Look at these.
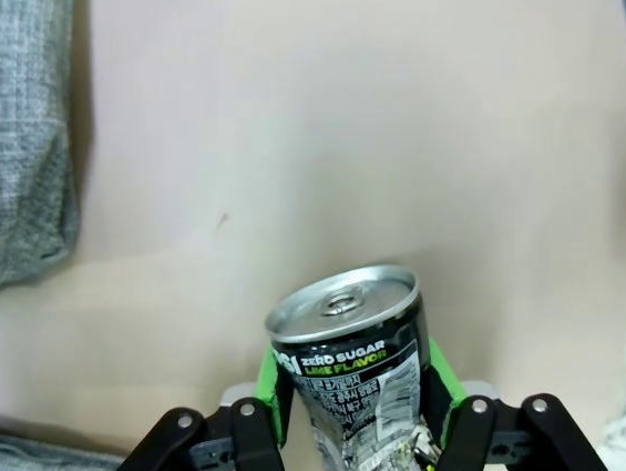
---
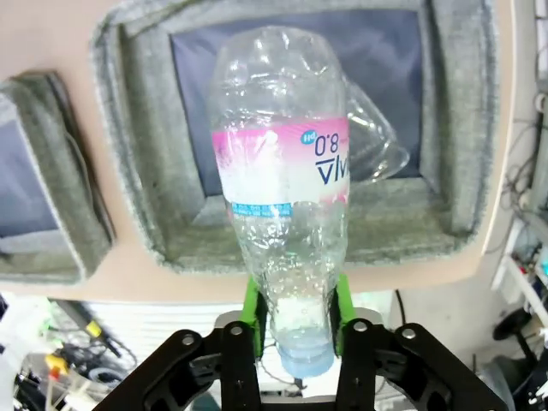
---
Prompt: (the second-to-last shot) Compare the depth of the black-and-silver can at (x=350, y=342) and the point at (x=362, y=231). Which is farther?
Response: It's the point at (x=362, y=231).

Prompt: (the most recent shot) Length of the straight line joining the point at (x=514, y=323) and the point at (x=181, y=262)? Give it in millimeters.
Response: About 2473 millimeters, straight-line.

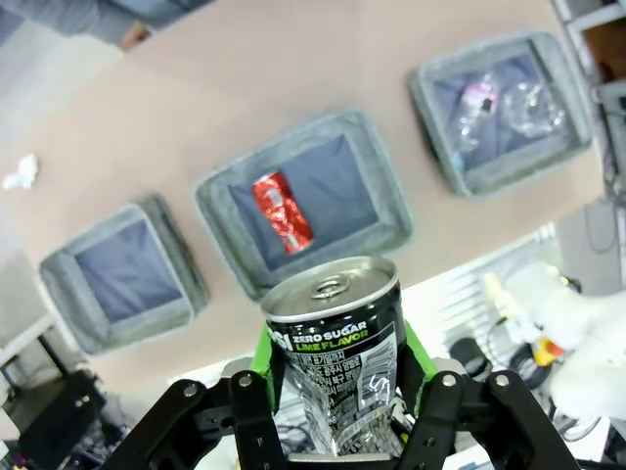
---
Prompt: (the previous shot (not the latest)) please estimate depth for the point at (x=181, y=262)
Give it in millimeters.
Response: The camera is 265 millimeters from the point at (x=181, y=262).

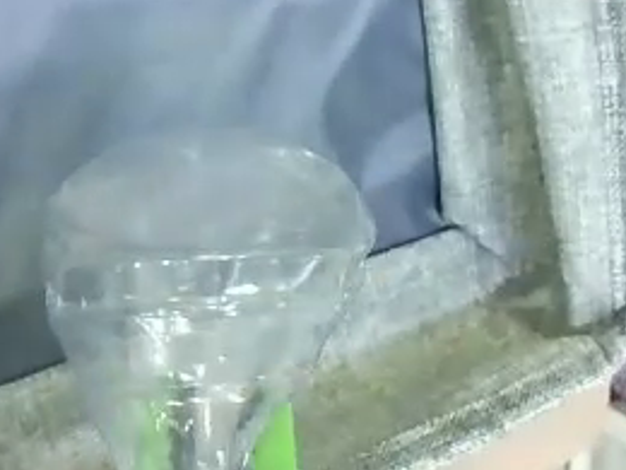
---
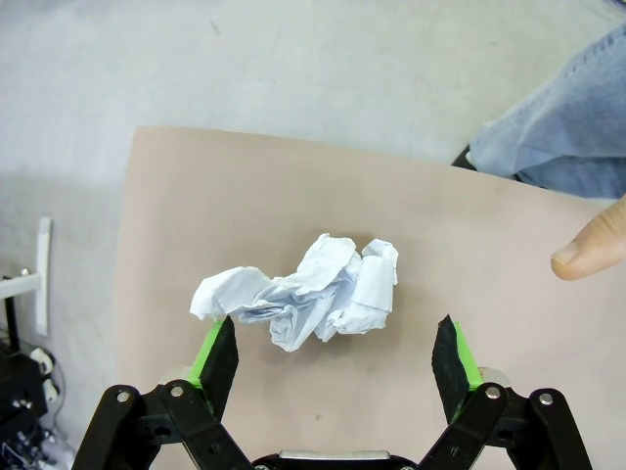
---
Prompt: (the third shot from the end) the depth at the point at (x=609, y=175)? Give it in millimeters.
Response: 1366 millimeters, roughly.

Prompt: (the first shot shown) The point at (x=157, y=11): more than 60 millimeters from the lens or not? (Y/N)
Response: Y

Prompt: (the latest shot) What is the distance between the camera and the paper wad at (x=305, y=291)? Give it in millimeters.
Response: Its depth is about 155 millimeters.

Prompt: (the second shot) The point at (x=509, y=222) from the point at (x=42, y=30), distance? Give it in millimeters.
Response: Approximately 1835 millimeters.

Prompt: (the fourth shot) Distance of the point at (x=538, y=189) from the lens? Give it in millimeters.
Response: I'd estimate 311 millimeters.

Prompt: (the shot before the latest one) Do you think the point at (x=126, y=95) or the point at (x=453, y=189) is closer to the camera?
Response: The nearer one is the point at (x=126, y=95).

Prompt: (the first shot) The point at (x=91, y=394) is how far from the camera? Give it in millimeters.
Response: 156 millimeters from the camera.

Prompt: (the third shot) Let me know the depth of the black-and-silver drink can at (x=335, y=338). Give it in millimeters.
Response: Close to 106 millimeters.

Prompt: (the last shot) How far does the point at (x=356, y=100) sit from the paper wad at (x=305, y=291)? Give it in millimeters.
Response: Just about 971 millimeters.

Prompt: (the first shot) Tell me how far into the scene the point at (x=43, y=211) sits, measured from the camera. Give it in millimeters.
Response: Around 123 millimeters.

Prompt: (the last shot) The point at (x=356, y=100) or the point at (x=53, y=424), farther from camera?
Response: The point at (x=53, y=424) is further away.

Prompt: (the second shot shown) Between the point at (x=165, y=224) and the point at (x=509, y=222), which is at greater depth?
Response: The point at (x=509, y=222) is the more distant one.

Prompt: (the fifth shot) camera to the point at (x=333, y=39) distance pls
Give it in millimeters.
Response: Approximately 1002 millimeters.

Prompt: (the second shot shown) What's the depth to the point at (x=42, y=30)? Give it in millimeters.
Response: 219 millimeters.

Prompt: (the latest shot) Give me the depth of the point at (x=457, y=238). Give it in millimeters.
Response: About 172 millimeters from the camera.

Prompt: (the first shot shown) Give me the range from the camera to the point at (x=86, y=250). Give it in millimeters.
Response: The camera is 148 millimeters from the point at (x=86, y=250).

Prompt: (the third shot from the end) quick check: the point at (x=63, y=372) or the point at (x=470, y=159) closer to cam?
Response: The point at (x=470, y=159), it seems.

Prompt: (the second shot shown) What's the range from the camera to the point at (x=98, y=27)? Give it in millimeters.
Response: It's 166 millimeters away.

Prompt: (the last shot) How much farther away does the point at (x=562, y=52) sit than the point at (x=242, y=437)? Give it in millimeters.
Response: By about 746 millimeters.

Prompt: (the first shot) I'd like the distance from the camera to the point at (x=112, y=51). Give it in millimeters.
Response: 138 millimeters from the camera.

